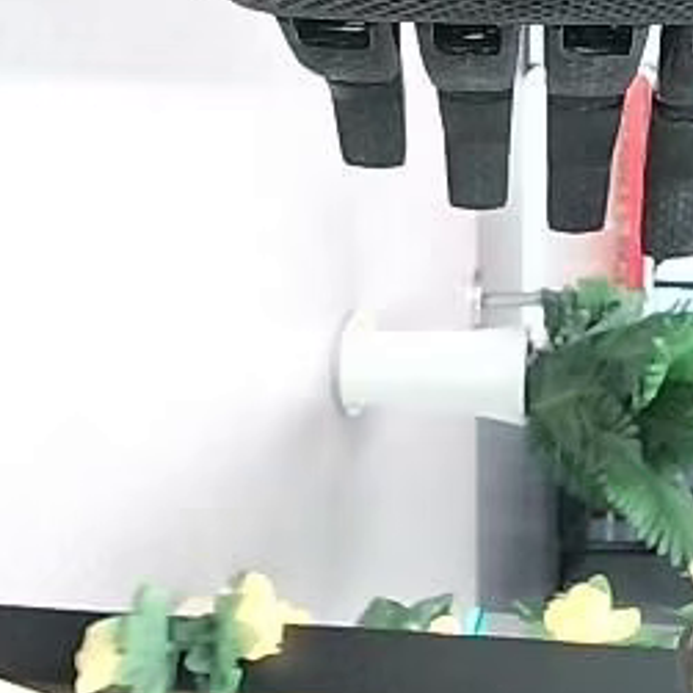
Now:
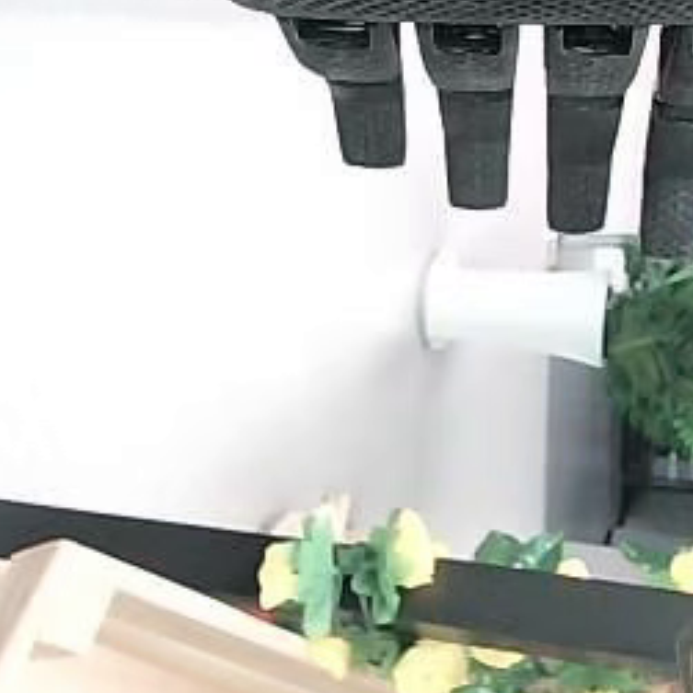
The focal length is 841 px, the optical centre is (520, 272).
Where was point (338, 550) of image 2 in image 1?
[174, 624]
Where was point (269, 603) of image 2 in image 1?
[87, 688]
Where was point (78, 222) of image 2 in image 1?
out of view
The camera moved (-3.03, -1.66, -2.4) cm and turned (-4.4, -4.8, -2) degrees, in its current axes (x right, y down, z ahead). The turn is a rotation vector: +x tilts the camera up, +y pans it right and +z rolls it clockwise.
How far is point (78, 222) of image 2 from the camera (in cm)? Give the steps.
In image 1: out of view, so can't triangulate
Depth: about 95.2 cm
